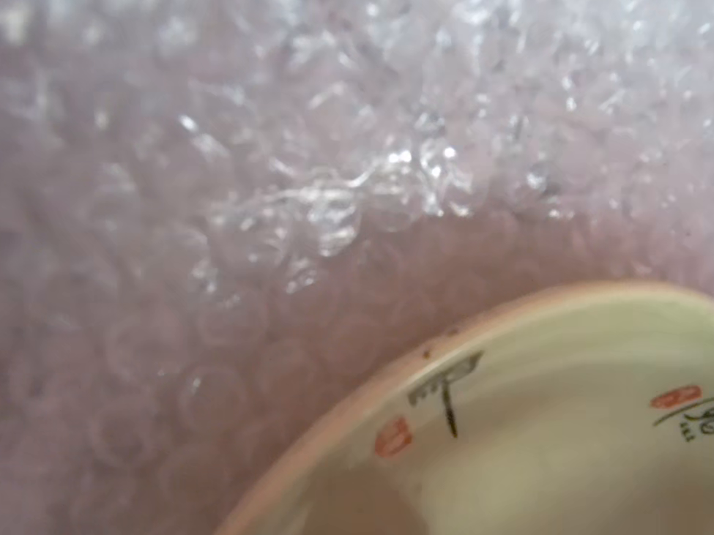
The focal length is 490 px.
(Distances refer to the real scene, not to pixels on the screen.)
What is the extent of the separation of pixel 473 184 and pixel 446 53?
0.059 feet

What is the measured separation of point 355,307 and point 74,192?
38 mm

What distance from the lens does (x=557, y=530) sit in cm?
10.2

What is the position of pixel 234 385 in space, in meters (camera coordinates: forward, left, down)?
(0.075, 0.018, 0.017)

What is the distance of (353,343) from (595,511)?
0.07 metres

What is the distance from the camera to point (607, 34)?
79mm

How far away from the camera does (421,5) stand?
0.226 feet

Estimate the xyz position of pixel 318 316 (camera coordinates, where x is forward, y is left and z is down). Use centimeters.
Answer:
(7.6, 0.5, 0.7)

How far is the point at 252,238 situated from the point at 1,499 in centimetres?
4.6

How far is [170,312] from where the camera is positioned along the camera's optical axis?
0.07 meters

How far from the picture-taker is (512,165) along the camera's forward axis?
3.13 inches

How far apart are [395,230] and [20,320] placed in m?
0.05

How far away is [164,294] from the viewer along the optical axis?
0.225ft

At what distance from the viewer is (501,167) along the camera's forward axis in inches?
3.11

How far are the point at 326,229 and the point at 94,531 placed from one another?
0.175 ft

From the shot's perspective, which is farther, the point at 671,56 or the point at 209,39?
the point at 671,56

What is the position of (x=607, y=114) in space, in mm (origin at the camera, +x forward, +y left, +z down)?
(83, -44, -25)

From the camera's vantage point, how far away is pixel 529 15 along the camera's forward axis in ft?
0.24

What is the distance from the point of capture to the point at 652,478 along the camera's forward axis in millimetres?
104

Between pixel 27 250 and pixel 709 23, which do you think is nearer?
pixel 27 250
